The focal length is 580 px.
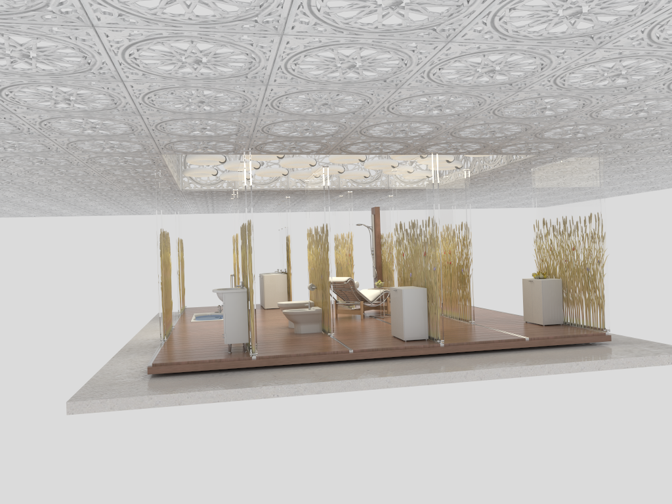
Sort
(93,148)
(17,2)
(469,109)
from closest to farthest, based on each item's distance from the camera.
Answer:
(17,2) < (469,109) < (93,148)

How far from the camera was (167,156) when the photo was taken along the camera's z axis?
31.4 ft

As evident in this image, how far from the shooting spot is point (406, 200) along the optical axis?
8.91m

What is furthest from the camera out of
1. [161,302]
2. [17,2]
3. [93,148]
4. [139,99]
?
[161,302]

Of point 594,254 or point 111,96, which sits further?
point 594,254

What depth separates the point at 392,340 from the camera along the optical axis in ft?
26.9

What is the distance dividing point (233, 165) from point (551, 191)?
5793 mm

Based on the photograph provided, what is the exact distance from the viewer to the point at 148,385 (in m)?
6.59

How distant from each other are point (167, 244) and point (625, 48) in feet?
24.1

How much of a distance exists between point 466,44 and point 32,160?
6.99 metres

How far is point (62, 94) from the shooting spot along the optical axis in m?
5.30

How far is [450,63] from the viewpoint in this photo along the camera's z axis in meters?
4.79

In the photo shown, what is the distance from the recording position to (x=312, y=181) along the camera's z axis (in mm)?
9850

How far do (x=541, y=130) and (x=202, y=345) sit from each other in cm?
554

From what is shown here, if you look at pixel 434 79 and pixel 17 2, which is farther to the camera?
pixel 434 79

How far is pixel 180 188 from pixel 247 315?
628 cm

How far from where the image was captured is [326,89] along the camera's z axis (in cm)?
543

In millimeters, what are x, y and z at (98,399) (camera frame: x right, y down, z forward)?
(-2459, 1523, 6017)

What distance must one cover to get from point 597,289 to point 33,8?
7.71 m

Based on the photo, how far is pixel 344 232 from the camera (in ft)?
43.6

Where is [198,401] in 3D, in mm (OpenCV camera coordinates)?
(-1465, 1590, 6200)

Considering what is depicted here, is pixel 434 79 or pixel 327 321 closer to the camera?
pixel 434 79

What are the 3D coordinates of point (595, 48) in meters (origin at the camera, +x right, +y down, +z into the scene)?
(2.03, -1.59, 4.55)
